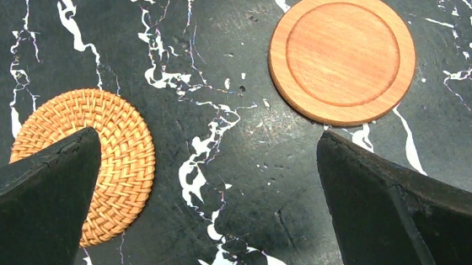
> If this photo were printed on thin paper and viewed from the front, which side would the wicker coaster at pixel <82, 108> be on, left or right?
A: right
B: left
B
> Which way should a virtual pan shift the view, left or right, so that the ringed coaster at pixel <342, 52> drifts toward the edge?
A: left
B: right
A
> Which direction, right or left, would a camera pan that heads toward the wicker coaster at pixel <82, 108>?
A: right
B: left
B
> Which half of the photo could be discarded by mistake without losing the ringed coaster at pixel <342, 52>, left or right?
A: right
B: left
B
